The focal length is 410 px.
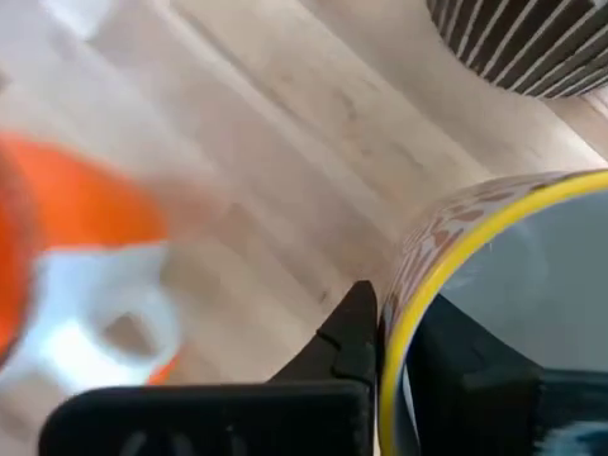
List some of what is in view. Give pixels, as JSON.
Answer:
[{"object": "yellow-rimmed mug", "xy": [545, 304]}]

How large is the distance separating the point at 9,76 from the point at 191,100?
0.346ft

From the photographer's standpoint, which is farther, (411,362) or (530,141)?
(530,141)

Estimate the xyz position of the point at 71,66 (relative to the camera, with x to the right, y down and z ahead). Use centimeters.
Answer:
(-12.6, -8.8, 23.9)

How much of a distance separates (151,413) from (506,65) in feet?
0.625

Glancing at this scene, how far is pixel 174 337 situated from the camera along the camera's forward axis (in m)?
0.227

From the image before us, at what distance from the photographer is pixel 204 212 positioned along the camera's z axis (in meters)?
0.227

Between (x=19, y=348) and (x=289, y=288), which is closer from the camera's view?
(x=19, y=348)

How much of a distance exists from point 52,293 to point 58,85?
16.1 cm

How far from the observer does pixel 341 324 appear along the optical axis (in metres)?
0.078

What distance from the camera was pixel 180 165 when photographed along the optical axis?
22.9 cm

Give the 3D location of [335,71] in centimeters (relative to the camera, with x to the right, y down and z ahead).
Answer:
(1.7, -8.1, 21.3)

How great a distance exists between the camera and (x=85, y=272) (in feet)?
0.459

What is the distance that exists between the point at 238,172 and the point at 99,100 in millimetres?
87

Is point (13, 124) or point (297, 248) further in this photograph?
point (13, 124)

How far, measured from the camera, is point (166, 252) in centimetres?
23.0

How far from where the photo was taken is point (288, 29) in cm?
21.7

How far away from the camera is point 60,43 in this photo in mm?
240
